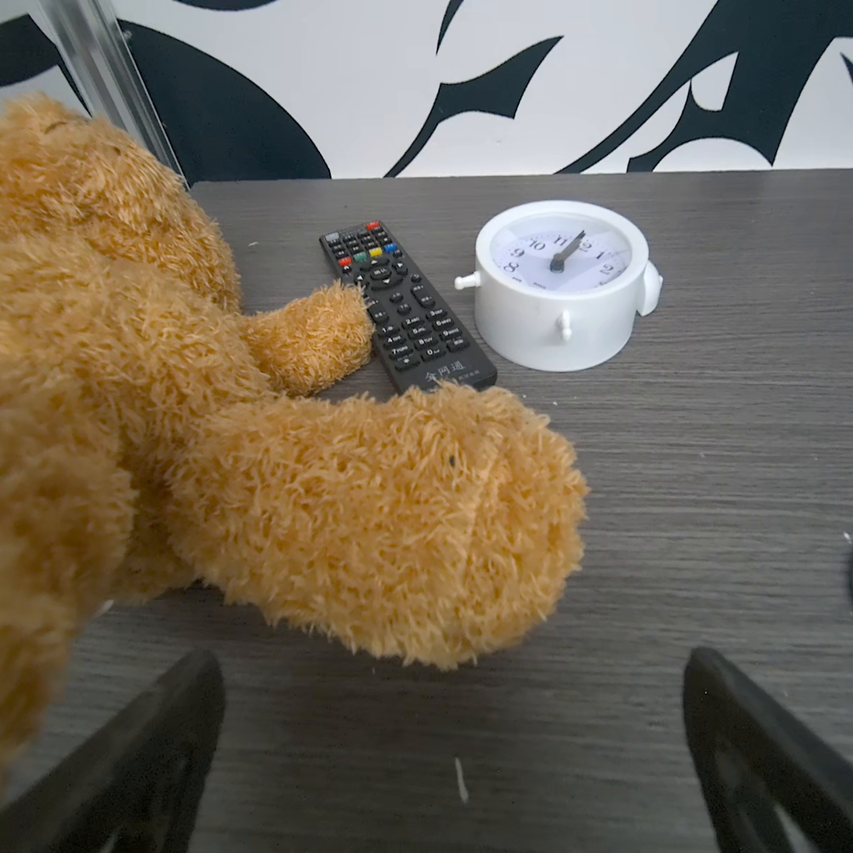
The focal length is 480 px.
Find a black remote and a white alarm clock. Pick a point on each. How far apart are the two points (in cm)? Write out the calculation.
Black remote: pixel (426, 347), depth ≈ 23.0 cm
White alarm clock: pixel (564, 279), depth ≈ 23.9 cm
Difference across the image ≈ 7.6 cm
Depth difference = 23.9 − 23.0 = 0.9 cm
Distance = √(difference across the image² + depth difference²) = √(7.6² + 0.9²) = 7.7 cm
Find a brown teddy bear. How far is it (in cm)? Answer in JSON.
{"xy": [38, 436], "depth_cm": 9.0}
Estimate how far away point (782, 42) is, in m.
0.352
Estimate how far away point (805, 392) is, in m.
0.227
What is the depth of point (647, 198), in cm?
35.5
